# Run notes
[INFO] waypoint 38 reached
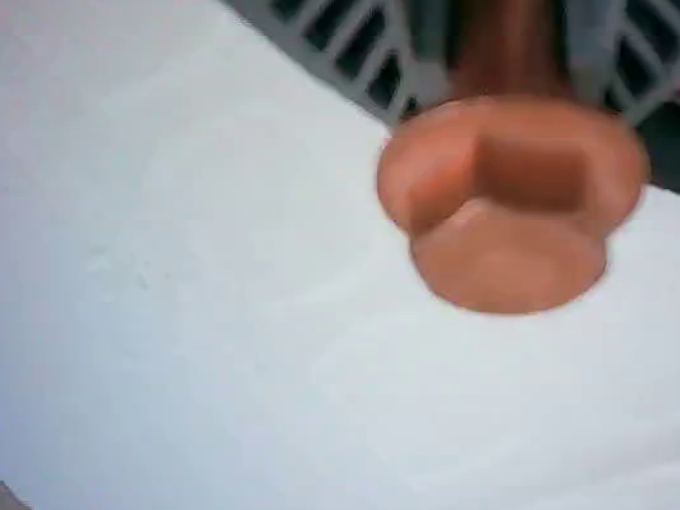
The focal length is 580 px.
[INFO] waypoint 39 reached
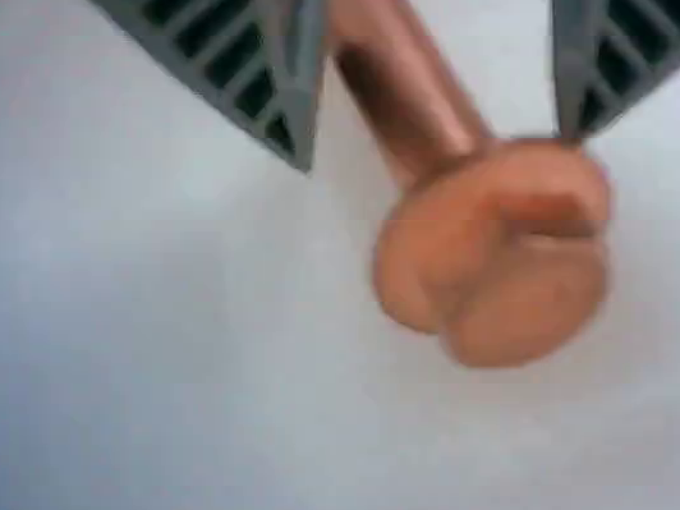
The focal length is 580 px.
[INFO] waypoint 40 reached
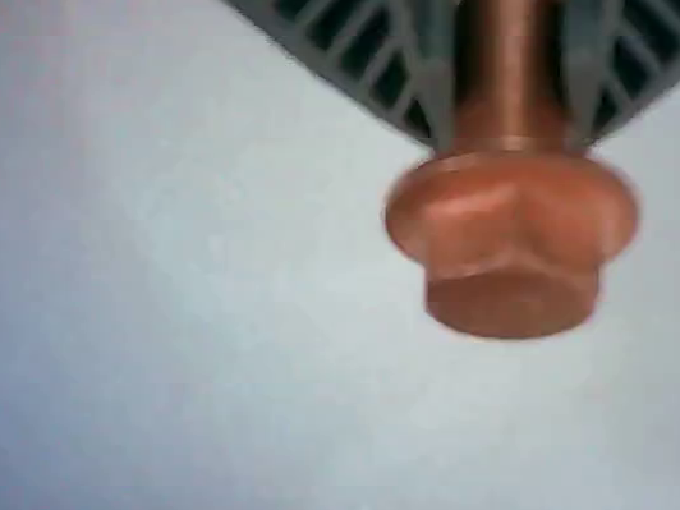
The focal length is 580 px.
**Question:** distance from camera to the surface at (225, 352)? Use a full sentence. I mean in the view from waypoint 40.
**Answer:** Relative to the camera, the surface at (225, 352) sits at a depth of 17.3 centimetres.

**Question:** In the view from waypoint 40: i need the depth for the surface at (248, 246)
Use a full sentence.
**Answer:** The image puts the surface at (248, 246) at a depth of 16.1 centimetres.

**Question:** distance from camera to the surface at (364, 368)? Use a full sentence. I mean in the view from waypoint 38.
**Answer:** The depth of the surface at (364, 368) is 25.8 centimetres.

